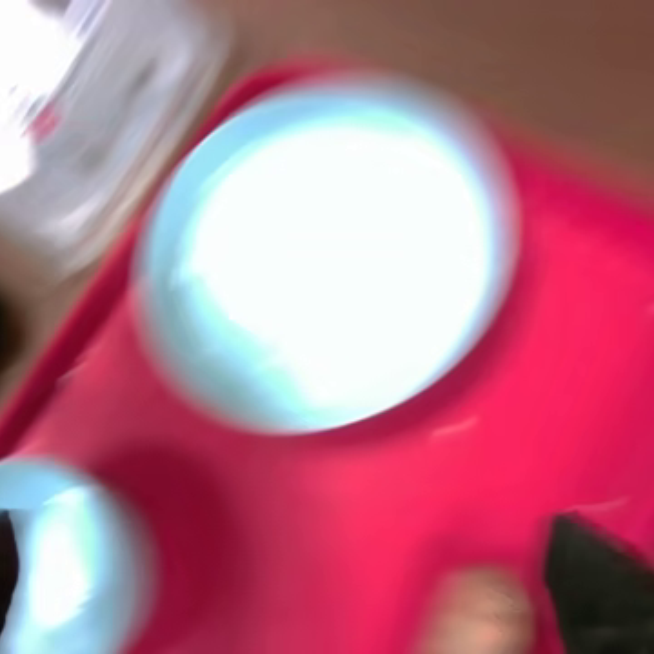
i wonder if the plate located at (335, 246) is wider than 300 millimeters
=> no
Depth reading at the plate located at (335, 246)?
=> 315 millimeters
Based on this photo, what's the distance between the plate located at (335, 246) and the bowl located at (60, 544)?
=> 218 millimeters
